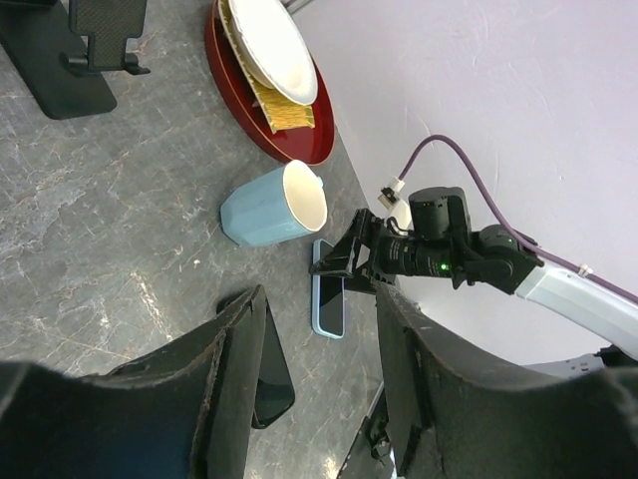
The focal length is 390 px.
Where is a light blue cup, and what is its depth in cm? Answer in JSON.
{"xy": [280, 207], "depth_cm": 40.8}
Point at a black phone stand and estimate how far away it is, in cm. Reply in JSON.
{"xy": [43, 44], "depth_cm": 33.6}
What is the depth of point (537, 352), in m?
0.87
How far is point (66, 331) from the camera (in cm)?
30.3
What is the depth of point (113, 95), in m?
0.38
